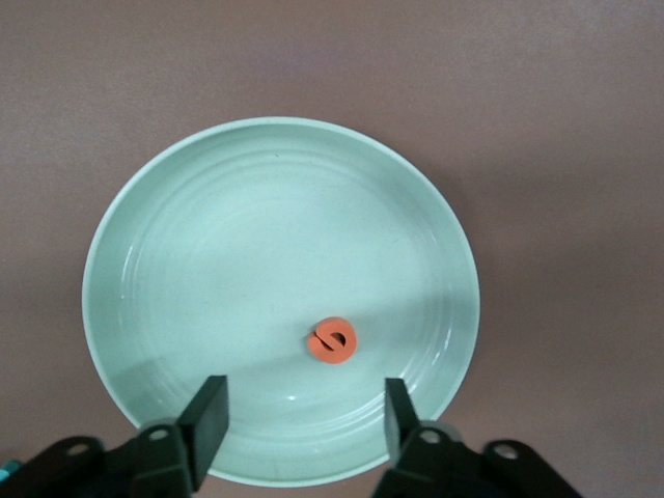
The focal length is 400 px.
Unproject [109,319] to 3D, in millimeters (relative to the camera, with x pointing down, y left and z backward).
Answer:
(35, 115, -204)

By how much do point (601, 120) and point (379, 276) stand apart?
0.14 meters

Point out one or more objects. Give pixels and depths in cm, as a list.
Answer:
- green plate [259,228]: 21.2 cm

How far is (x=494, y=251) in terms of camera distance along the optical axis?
223mm

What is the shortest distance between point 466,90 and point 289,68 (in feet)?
0.29

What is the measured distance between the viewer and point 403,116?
0.672 ft

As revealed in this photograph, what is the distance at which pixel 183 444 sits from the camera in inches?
4.42

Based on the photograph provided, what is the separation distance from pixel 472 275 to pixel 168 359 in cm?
17.1

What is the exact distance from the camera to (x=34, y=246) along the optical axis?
0.21 metres

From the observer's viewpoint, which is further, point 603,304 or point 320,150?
point 603,304

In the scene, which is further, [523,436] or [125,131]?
[523,436]

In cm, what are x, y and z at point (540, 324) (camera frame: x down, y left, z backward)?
(4.3, -12.0, -23.4)

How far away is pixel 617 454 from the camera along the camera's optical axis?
25.6 centimetres

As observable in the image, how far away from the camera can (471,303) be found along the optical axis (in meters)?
0.21

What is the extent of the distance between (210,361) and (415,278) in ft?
0.41

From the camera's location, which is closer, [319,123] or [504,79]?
[319,123]

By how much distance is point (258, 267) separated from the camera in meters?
0.22

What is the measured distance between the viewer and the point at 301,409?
0.24m
